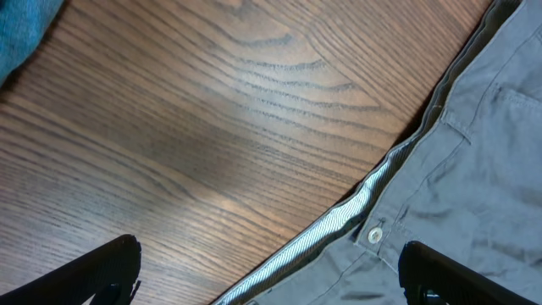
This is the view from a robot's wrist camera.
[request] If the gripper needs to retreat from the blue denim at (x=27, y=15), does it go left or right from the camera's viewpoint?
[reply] right
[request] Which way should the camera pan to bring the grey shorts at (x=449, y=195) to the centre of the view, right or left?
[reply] right
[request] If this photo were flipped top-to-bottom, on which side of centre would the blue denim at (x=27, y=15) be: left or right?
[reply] left
